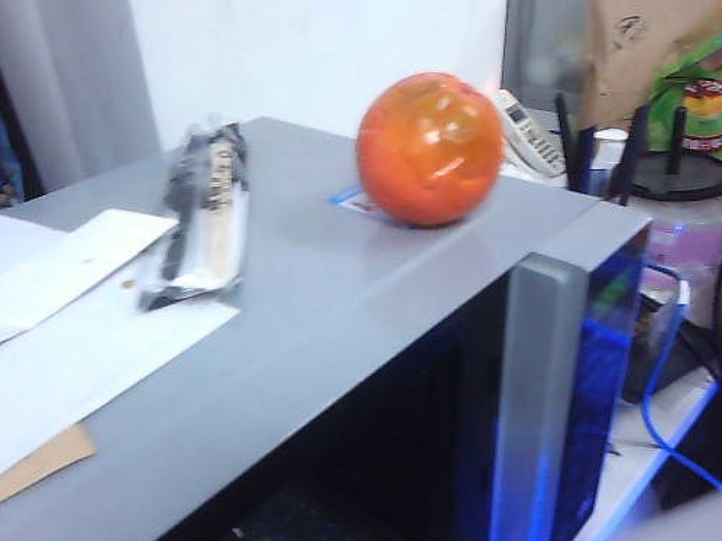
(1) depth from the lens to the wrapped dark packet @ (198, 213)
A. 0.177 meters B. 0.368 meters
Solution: B.
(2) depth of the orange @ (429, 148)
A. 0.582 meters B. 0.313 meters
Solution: B.
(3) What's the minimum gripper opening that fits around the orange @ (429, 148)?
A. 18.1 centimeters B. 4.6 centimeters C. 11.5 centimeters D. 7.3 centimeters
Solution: D.
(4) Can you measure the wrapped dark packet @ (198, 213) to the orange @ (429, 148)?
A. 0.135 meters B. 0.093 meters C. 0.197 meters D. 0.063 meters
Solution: A.
